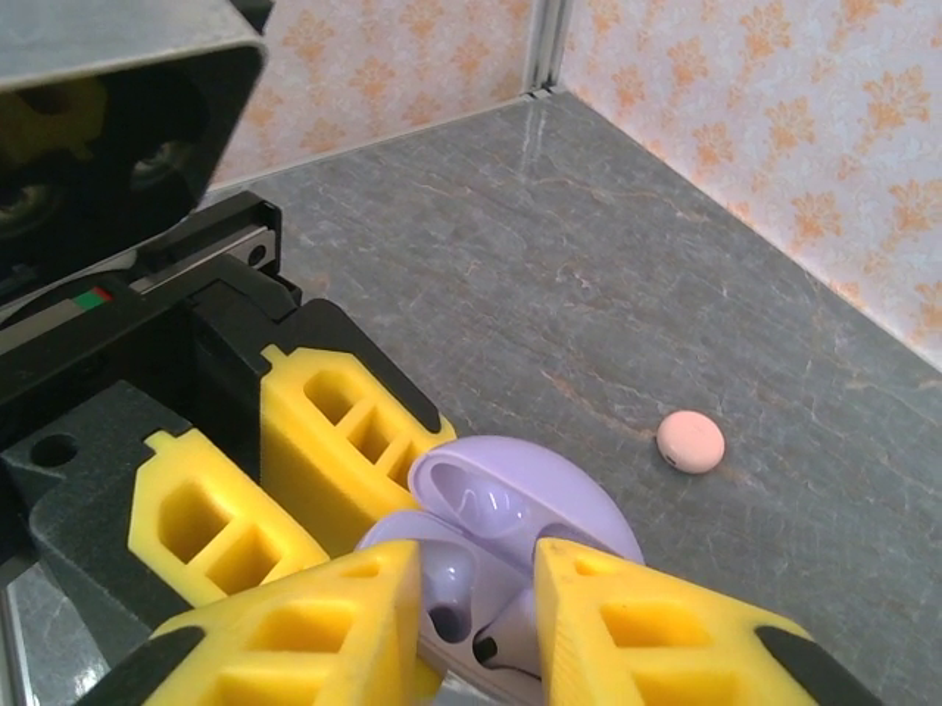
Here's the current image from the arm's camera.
1. The lilac earbud located at (504, 642) won't move. To reach it, does the open case located at (515, 493) go up or down in the image? Return JSON.
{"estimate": "down"}
2. right or left: the closed pink round case located at (691, 439) position relative to gripper in the photo? Return JSON.
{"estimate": "right"}
3. To get the open case located at (515, 493) over to the closed pink round case located at (691, 439), would it have to move closer to the camera or farther from the camera? Return JSON.
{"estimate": "farther"}
4. To get to the closed pink round case located at (691, 439), must the open case located at (515, 493) move right or left in the picture? Return JSON.
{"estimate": "right"}
